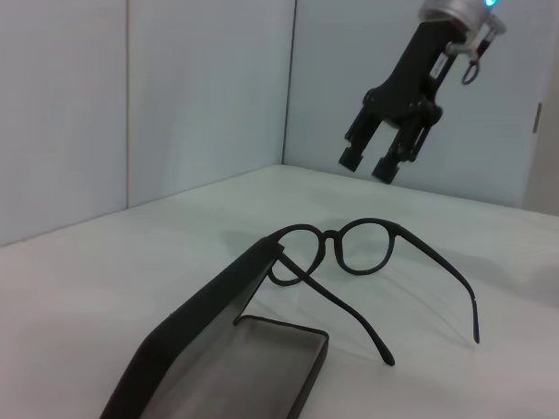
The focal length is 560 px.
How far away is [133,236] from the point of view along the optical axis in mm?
587

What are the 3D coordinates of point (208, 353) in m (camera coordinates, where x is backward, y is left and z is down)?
(-0.379, 0.048, 0.097)

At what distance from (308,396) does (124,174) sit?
0.39 metres

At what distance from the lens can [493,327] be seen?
462mm

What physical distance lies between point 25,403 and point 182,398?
8.7 centimetres

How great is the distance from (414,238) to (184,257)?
219 millimetres

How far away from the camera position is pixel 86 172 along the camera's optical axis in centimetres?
59.4

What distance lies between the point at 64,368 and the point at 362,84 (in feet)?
2.26

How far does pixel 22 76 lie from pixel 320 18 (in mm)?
541

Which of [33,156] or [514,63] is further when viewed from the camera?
[514,63]

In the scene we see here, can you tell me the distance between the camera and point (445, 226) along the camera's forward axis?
72.8cm

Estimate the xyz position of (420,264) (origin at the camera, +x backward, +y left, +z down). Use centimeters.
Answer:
(-58.5, -14.6, 5.7)

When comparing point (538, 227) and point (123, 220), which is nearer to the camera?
point (123, 220)

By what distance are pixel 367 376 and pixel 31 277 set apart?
0.29 metres

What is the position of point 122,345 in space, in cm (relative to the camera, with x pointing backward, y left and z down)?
(-38.6, 10.8, 9.3)

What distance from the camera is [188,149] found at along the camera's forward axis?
0.75 meters

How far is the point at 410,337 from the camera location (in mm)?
432

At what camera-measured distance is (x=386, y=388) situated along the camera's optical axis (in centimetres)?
36.4

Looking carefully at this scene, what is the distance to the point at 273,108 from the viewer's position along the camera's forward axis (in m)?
0.94

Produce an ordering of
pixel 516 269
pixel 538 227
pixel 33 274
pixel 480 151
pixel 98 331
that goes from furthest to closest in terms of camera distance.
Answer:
1. pixel 480 151
2. pixel 538 227
3. pixel 516 269
4. pixel 33 274
5. pixel 98 331

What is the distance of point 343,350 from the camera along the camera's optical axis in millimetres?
405

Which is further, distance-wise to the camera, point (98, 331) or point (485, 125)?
point (485, 125)

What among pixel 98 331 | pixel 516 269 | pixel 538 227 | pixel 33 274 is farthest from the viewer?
pixel 538 227
